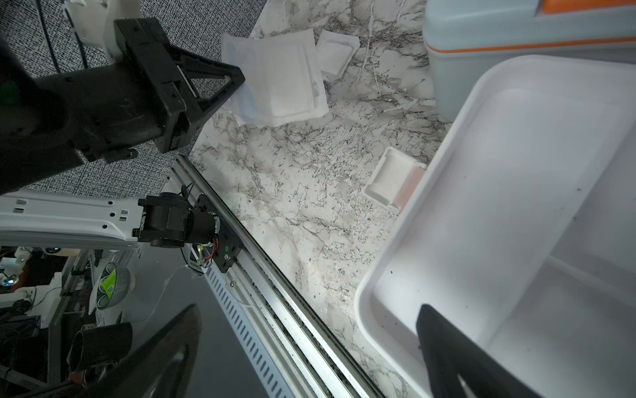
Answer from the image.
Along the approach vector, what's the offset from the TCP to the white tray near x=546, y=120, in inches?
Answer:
Something like 4 in.
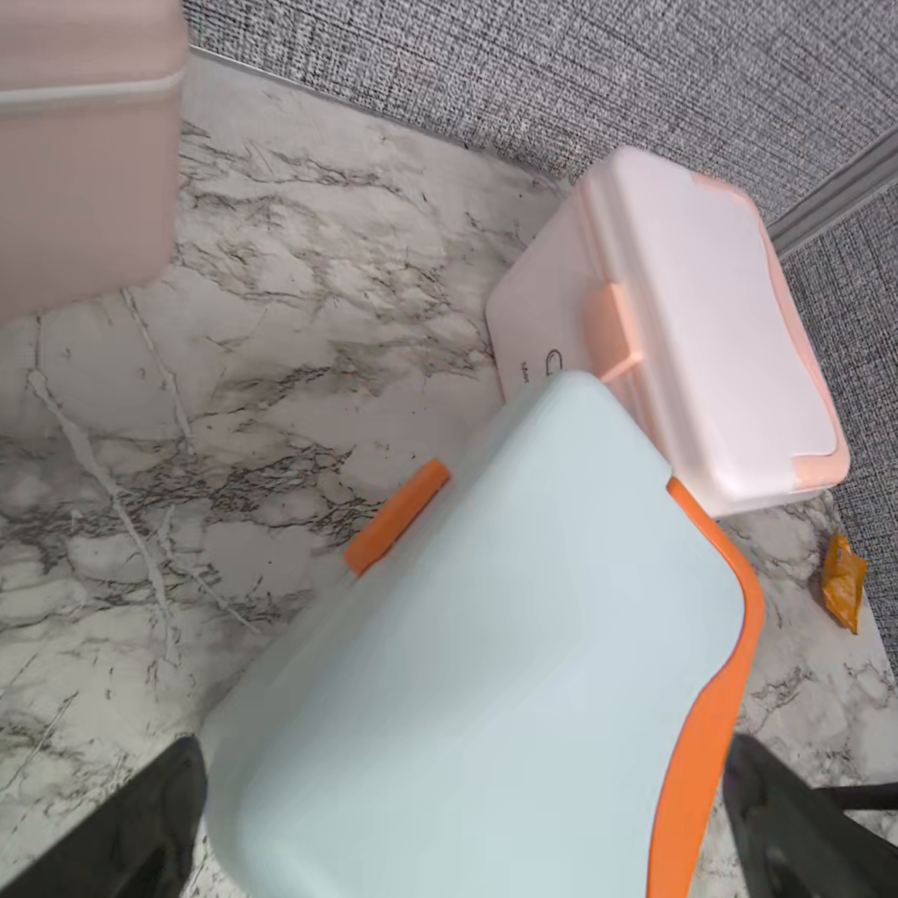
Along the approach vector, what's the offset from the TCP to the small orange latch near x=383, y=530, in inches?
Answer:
Something like 4 in.
